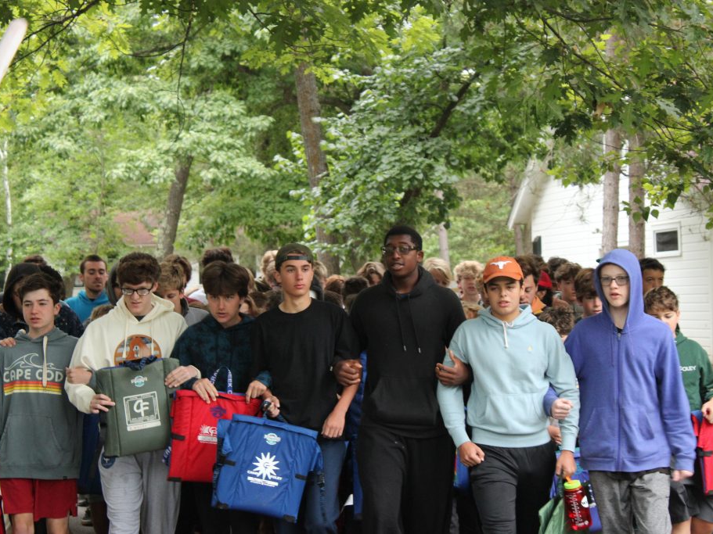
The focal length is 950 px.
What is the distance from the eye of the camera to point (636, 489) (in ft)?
18.6

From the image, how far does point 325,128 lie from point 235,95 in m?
10.4

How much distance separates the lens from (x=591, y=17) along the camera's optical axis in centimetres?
714

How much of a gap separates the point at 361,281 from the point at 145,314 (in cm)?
258

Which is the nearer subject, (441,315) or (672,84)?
(441,315)

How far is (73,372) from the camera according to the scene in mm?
6232

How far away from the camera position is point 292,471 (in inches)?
235

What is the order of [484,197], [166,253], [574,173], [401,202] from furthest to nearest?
[484,197]
[166,253]
[401,202]
[574,173]

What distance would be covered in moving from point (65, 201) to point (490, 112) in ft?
71.9

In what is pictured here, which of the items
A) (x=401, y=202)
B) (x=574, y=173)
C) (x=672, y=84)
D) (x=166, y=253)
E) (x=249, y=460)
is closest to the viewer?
(x=249, y=460)

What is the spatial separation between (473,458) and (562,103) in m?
5.19

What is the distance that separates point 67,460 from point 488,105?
8653mm

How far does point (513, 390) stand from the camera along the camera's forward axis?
18.8ft

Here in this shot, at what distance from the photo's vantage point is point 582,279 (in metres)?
7.46

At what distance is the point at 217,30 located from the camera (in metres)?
11.4

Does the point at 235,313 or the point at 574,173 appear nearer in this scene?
the point at 235,313

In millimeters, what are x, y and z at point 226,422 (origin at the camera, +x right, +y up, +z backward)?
(-823, -987, -6035)

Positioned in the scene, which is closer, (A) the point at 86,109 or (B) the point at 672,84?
(B) the point at 672,84

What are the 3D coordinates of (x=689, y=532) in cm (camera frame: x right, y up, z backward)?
(231, -184, -661)

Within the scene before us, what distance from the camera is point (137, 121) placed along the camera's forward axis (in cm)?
2867

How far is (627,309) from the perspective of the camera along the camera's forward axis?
584 cm

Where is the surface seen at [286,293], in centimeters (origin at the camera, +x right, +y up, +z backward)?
(-46, -18, -629)

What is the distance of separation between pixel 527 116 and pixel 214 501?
181 inches
